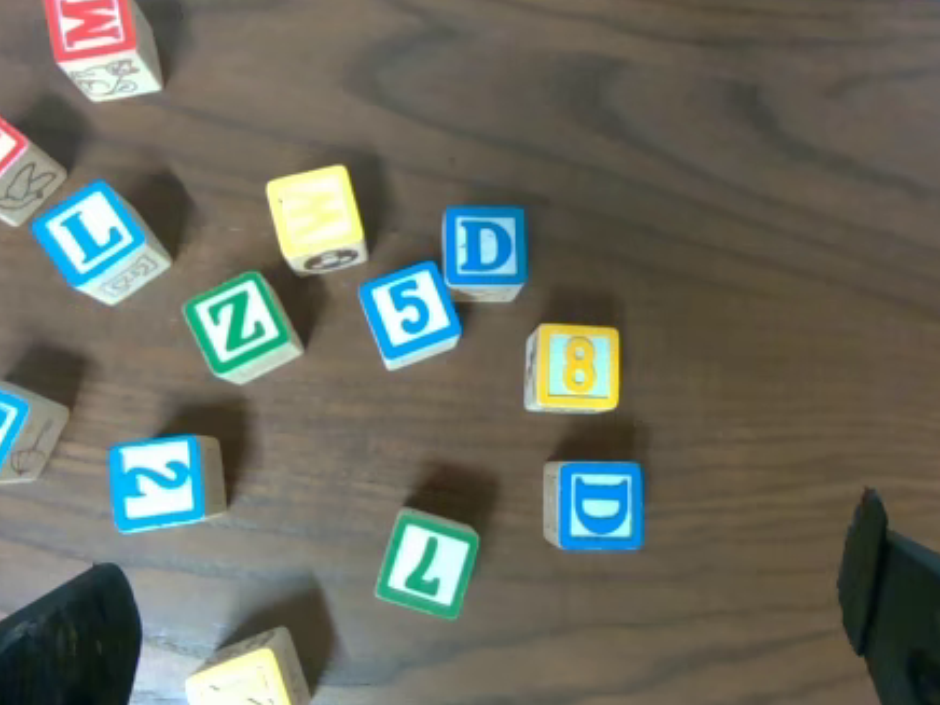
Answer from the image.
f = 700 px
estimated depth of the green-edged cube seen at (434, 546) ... 245 millimeters
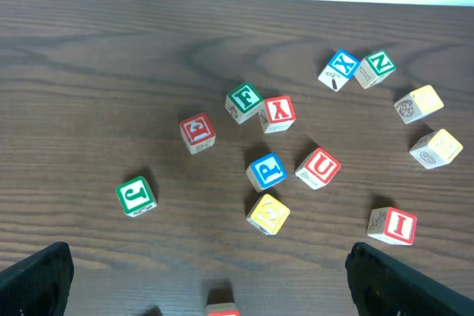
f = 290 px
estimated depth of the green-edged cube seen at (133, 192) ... 284 millimeters
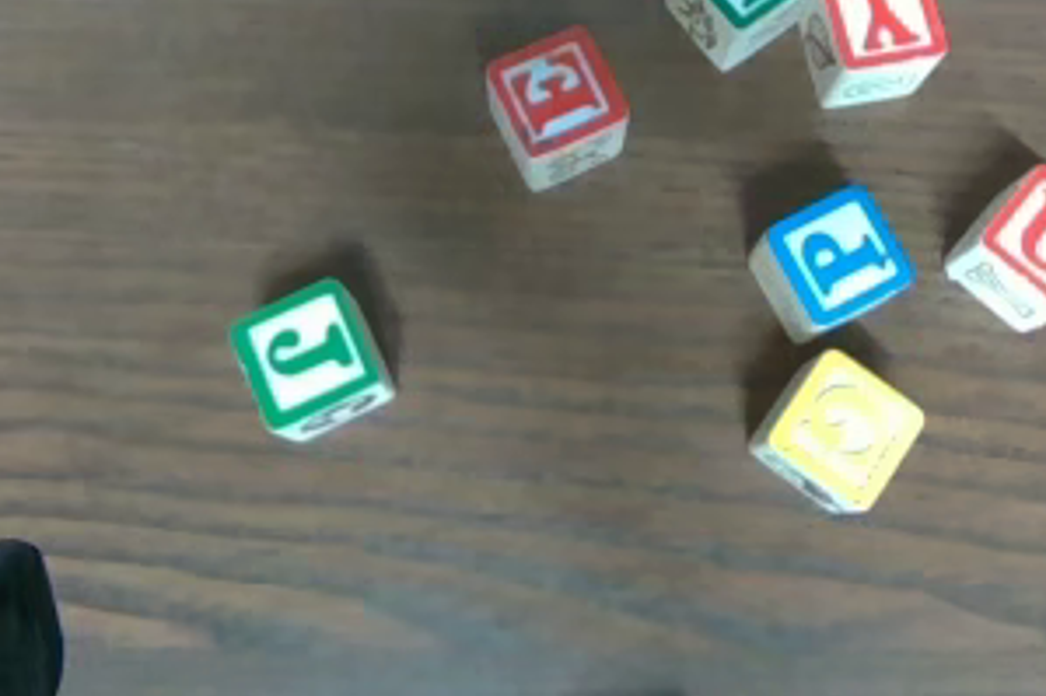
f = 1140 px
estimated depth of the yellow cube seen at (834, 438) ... 283 millimeters
